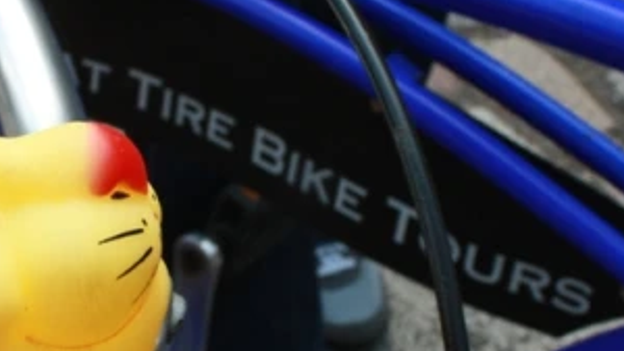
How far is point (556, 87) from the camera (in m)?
2.201
